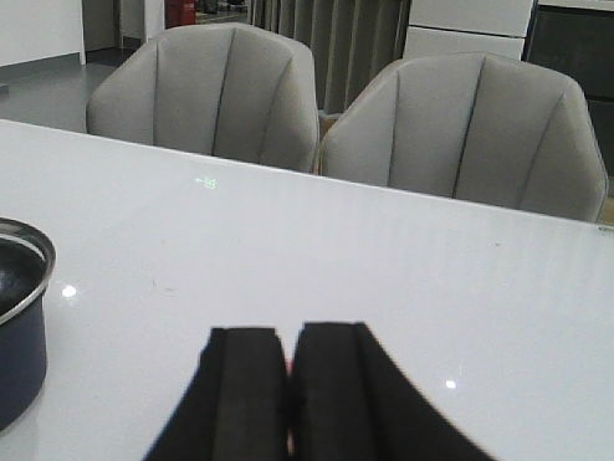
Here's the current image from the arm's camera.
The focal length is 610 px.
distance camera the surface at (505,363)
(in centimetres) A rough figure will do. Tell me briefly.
Around 55 cm.

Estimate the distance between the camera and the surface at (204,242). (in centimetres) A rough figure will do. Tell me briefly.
The camera is 70 cm from the surface at (204,242).

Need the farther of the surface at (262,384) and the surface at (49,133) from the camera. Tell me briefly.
The surface at (49,133), by depth.

